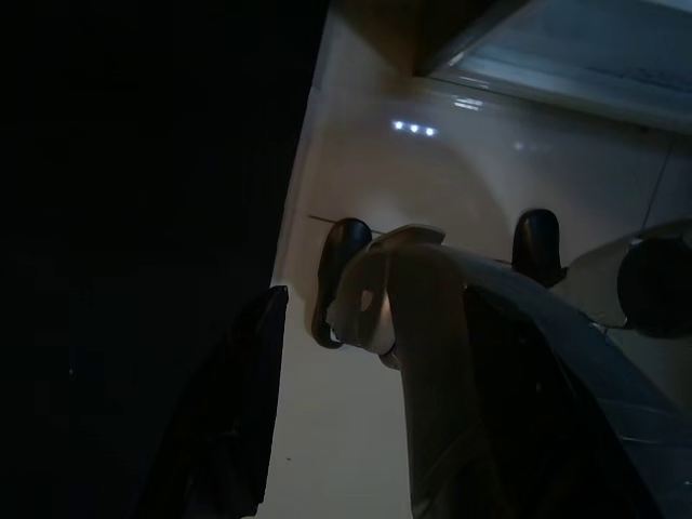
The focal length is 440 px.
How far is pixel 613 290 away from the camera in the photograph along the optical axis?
42.1 cm

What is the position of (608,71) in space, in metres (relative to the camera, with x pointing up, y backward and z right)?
(0.232, -0.546, 0.322)

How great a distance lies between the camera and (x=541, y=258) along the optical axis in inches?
26.50

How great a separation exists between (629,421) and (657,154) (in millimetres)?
746

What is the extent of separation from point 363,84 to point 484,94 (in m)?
0.177

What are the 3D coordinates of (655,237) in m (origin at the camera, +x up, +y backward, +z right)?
(0.018, -0.377, 0.264)

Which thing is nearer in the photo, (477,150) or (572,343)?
(572,343)

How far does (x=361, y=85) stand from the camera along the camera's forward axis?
619mm

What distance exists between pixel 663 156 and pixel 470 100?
0.331 meters

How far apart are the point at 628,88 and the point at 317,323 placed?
530 millimetres

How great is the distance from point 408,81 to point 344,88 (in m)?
0.091

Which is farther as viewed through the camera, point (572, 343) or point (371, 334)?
point (371, 334)

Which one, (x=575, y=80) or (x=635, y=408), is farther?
(x=575, y=80)

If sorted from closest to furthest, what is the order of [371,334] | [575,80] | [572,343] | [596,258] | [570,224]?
1. [572,343]
2. [371,334]
3. [596,258]
4. [575,80]
5. [570,224]

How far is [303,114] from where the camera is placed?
0.617 meters

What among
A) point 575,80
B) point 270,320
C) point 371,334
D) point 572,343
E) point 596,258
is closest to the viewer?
point 270,320

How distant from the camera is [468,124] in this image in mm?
644

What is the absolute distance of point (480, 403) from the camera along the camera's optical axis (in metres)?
0.097

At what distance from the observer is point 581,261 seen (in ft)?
1.588

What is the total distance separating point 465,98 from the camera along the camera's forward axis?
2.087 feet

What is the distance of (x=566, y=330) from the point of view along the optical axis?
0.140 meters

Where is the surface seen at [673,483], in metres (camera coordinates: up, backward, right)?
(-0.049, -0.095, 0.070)

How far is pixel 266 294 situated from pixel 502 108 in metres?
0.639
